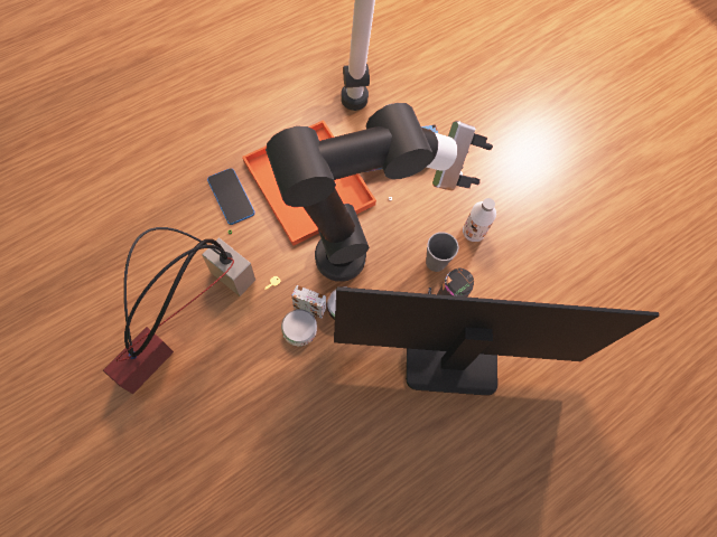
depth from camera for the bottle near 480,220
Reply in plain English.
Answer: 4.9ft, roughly.
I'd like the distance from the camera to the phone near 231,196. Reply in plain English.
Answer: Roughly 5.2ft.
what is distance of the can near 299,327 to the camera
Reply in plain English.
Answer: The depth is 4.7ft.
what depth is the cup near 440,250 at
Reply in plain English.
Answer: Roughly 5.1ft from the viewpoint.
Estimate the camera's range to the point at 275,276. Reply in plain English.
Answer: 5.0ft, roughly.
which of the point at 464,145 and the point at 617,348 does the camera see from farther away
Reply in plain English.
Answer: It's the point at 617,348.
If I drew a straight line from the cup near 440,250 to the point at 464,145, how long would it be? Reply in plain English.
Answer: ~1.2ft
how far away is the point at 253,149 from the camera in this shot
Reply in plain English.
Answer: About 5.4ft from the camera.
